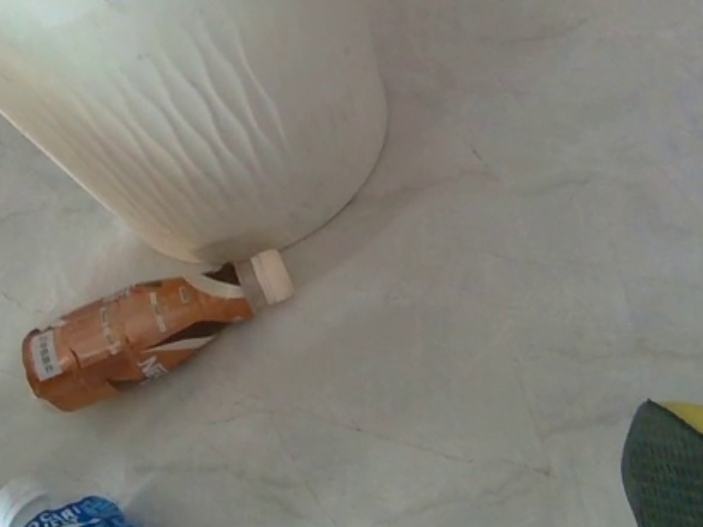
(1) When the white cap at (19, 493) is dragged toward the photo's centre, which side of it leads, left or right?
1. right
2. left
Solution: 1
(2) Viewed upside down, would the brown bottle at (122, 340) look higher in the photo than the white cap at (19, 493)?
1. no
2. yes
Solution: 1
